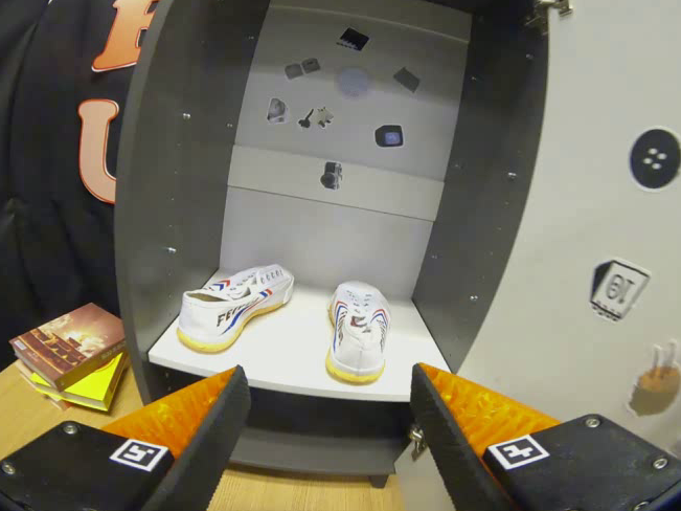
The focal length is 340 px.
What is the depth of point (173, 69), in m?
0.267
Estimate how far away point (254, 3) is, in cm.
40.0
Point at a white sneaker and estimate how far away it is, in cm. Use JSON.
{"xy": [360, 309], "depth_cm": 41.7}
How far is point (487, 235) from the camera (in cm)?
35.0
